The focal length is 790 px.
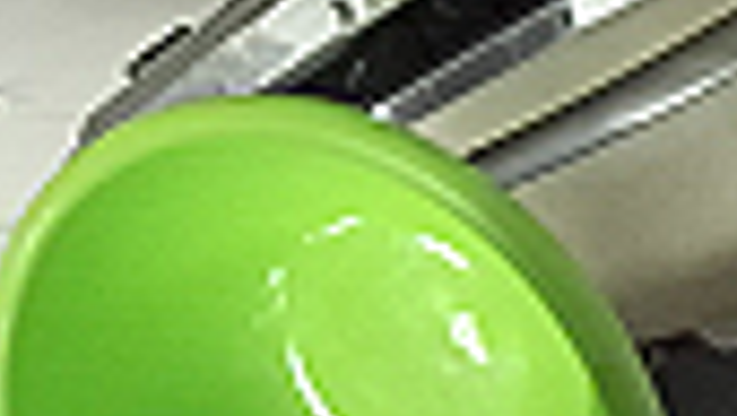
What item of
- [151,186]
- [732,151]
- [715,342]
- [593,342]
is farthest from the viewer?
[732,151]

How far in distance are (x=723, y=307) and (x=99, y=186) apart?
86.4cm

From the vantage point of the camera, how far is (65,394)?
0.211m

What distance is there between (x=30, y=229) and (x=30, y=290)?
0.047 feet

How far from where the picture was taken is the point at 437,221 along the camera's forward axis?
19.7 centimetres

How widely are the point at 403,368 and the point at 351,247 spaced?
35 mm

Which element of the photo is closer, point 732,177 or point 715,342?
point 715,342

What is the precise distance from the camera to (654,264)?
3.153ft

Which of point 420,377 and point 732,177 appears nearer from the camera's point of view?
point 420,377

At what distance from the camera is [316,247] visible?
0.707ft

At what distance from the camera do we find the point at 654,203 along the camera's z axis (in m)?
0.960

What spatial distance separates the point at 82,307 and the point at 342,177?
0.237ft

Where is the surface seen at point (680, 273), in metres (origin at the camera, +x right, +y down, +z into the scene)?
(0.386, 0.083, 0.936)

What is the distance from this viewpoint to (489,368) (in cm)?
20.3

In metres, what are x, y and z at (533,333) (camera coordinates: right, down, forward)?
(0.042, 0.032, 0.196)

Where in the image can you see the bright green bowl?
(264, 342)

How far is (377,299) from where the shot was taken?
213mm

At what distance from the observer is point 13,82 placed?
1116 mm
